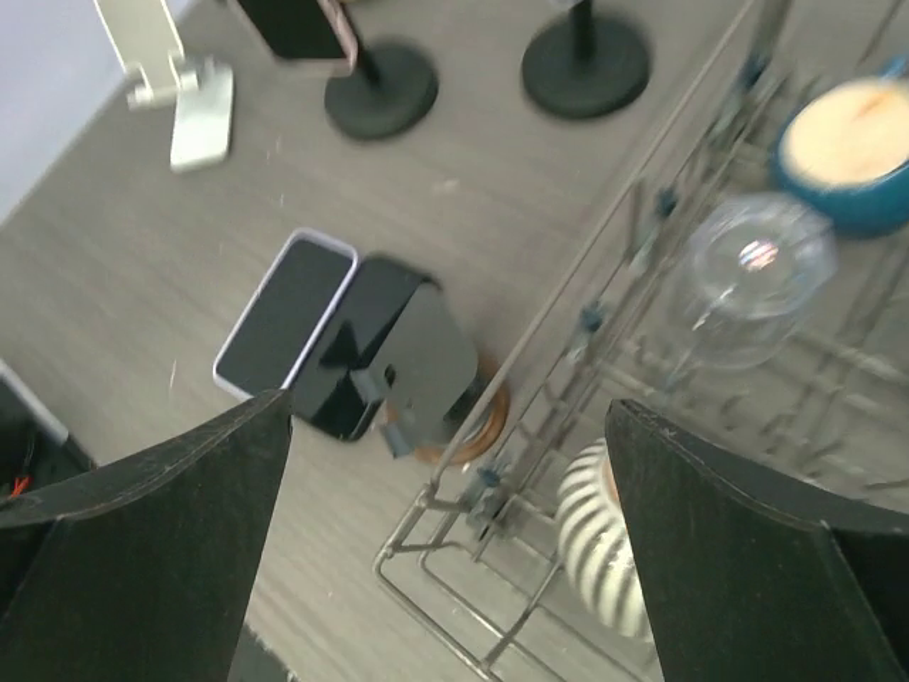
Is the round-based black phone stand at x=585, y=64 leftwards compared to the claw? Reply YES or NO.
NO.
how far is the round-based black phone stand at x=585, y=64 in front of gripper along the direction its pointing
(in mm)
396 mm.
